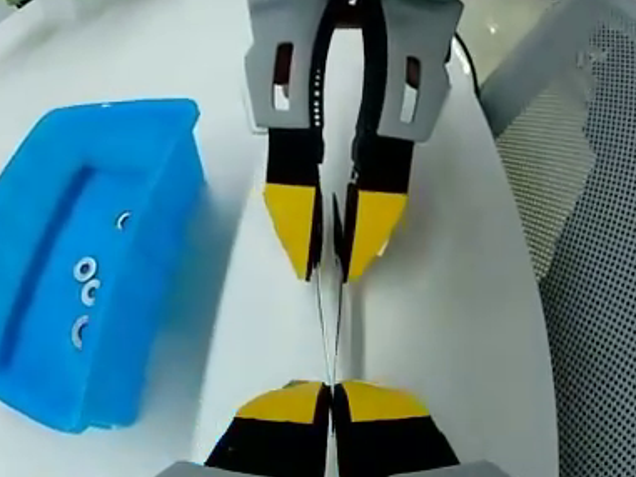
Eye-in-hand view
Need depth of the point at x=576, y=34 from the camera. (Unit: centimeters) approximately 18.3 centimeters
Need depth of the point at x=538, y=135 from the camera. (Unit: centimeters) approximately 23.3 centimeters
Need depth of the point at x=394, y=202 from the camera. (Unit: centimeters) approximately 14.1 centimeters
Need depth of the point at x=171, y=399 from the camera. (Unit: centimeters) approximately 13.8 centimeters
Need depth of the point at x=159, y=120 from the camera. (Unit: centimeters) approximately 17.8 centimeters
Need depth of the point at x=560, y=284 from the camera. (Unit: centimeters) approximately 19.2 centimeters
